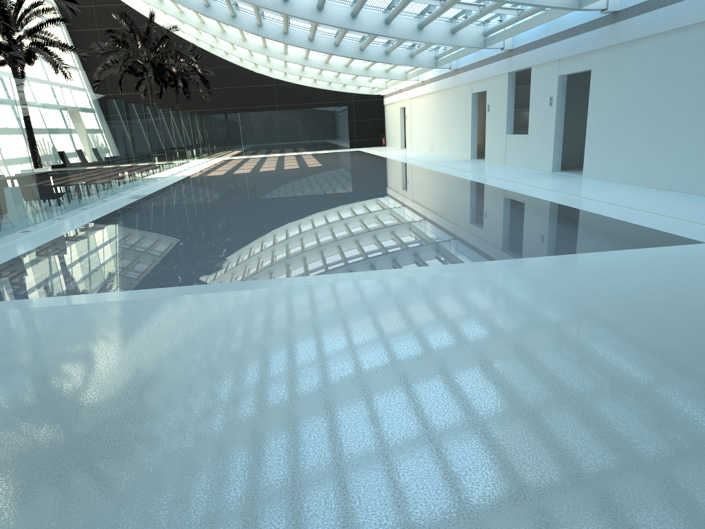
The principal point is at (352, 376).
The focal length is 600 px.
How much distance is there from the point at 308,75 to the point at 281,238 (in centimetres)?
2887

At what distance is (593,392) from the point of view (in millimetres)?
3263

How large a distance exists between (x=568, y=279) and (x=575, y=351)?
75.2 inches

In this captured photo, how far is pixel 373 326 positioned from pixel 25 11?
23.5 m

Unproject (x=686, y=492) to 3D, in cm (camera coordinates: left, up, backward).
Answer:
(-132, -46, -237)

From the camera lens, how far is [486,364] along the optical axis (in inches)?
147

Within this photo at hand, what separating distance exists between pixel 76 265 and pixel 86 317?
296 centimetres

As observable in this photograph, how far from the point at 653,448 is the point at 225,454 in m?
1.96

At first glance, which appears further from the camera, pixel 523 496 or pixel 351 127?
pixel 351 127

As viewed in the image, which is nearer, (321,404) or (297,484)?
(297,484)

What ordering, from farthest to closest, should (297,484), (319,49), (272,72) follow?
(272,72) > (319,49) > (297,484)

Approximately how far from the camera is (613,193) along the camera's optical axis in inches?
433

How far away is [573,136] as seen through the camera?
16408mm

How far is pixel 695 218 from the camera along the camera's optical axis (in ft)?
26.5

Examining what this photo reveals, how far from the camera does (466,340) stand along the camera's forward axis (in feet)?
13.6

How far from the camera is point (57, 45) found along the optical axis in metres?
22.6

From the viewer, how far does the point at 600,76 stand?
507 inches

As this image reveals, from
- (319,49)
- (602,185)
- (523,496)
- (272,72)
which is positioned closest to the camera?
(523,496)

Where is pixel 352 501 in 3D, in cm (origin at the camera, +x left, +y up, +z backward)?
(0, -51, -245)

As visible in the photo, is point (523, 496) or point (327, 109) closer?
point (523, 496)

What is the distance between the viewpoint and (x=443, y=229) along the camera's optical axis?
28.6 ft

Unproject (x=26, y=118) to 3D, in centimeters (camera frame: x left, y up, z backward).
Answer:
(643, 509, -1184)

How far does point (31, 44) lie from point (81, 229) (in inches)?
583
